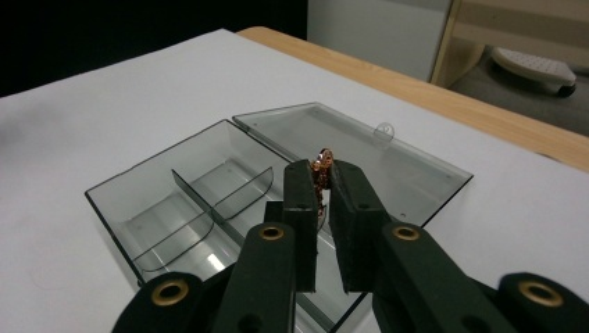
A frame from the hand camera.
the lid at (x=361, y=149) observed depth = 29.2 centimeters
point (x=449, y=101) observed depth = 38.0 centimeters
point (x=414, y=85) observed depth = 41.2 centimeters
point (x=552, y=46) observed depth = 96.4 centimeters
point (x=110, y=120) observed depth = 35.4 centimeters
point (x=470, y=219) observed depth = 22.9 centimeters
